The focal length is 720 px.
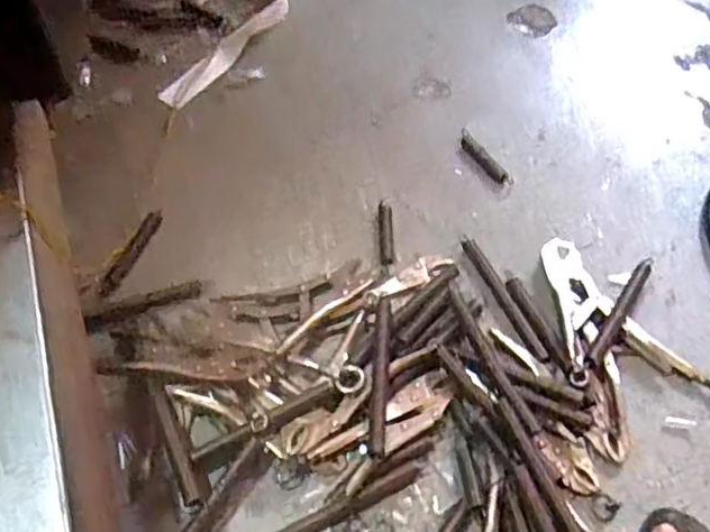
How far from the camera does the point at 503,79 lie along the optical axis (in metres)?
1.201

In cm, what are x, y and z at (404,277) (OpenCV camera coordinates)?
(6.7, 1.6, 96.1)

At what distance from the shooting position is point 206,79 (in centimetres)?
118.6

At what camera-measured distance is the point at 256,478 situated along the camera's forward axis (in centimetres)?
81.2

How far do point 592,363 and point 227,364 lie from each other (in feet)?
1.445

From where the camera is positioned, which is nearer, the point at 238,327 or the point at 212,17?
the point at 238,327

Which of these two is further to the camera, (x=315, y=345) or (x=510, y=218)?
(x=510, y=218)

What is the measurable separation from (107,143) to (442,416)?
0.634m

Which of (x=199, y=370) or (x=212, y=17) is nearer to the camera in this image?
(x=199, y=370)

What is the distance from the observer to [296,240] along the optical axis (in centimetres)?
101.8

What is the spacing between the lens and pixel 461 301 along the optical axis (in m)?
0.940

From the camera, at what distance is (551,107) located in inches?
45.33

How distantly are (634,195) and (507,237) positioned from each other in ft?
0.692

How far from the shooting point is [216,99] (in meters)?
1.170

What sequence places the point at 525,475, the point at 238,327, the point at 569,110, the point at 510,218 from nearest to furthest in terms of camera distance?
the point at 525,475 < the point at 238,327 < the point at 510,218 < the point at 569,110

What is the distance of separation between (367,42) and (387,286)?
54.0 centimetres

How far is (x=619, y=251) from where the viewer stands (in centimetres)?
101.1

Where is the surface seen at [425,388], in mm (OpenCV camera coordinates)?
(84, 146, 857)

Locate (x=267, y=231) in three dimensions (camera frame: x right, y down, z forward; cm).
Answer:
(-12.4, -4.9, 103.2)

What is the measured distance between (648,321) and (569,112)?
38.1 cm

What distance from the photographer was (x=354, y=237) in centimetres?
101.2

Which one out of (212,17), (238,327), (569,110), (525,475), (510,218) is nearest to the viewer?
(525,475)

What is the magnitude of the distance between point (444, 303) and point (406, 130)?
1.099 feet
